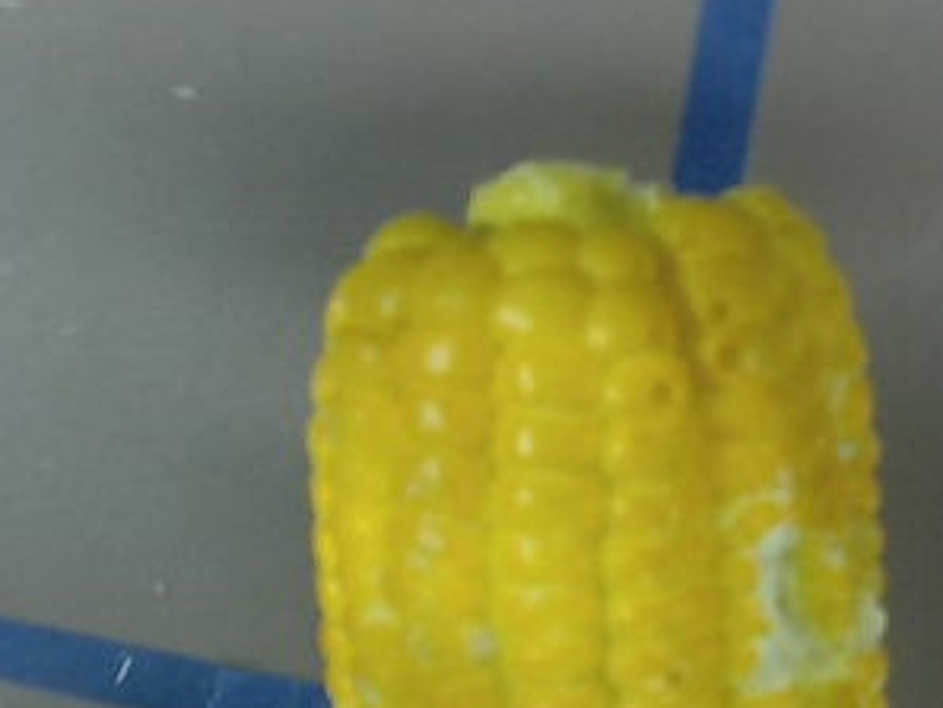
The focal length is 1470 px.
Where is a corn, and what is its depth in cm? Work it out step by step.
Location: (598, 541)
Edge pixels: (331, 690), (883, 675)
Apparent size = sqrt((883 - 331)**2 + (690 - 675)**2) = 552 px
Real size ~ 4.8 cm
Distance = focal length * real size / apparent size = 1470 * 4.8 / 552 = 12.8 cm
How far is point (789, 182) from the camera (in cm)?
20.8
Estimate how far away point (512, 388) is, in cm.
11.9
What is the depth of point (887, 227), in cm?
20.7
